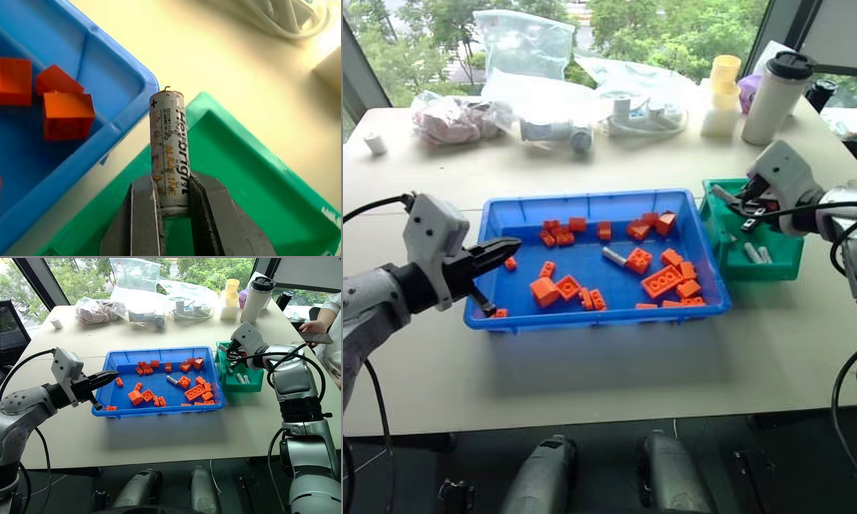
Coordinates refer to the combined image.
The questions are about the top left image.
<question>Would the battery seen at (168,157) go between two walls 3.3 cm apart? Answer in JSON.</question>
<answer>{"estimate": true}</answer>
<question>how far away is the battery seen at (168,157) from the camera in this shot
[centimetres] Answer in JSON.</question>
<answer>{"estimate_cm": 9.5}</answer>
